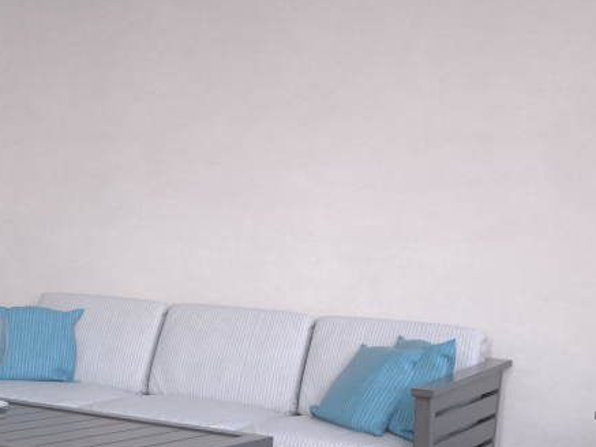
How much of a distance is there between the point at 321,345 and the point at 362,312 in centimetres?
28

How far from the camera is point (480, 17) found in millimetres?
4621

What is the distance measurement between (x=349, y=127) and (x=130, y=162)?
1064mm

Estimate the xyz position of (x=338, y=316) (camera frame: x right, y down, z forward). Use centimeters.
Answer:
(15, 35, 463)

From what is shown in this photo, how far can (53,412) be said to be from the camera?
363cm

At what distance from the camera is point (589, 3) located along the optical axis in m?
4.44

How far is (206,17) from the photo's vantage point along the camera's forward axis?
5.17 meters

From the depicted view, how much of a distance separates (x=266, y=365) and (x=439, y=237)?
2.69 feet

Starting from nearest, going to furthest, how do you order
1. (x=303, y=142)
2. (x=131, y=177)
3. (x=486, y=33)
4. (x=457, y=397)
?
1. (x=457, y=397)
2. (x=486, y=33)
3. (x=303, y=142)
4. (x=131, y=177)

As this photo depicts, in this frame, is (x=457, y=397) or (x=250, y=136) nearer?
(x=457, y=397)

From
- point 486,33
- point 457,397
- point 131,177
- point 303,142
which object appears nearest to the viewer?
point 457,397

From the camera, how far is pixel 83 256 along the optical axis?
5.40 metres

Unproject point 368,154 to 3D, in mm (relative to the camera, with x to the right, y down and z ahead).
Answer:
(278, -273, 4800)

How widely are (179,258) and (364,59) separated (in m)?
1.17

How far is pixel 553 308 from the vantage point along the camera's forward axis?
175 inches

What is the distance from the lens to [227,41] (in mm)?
5121

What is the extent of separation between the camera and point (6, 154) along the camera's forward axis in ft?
18.5

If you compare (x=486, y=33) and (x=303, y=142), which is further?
(x=303, y=142)

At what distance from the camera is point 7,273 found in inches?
220

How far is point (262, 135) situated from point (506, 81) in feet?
3.42

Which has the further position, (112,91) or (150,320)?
(112,91)

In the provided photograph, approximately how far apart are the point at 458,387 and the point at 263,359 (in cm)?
95

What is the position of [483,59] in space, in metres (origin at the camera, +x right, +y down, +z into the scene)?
(0.70, -0.62, 4.61)
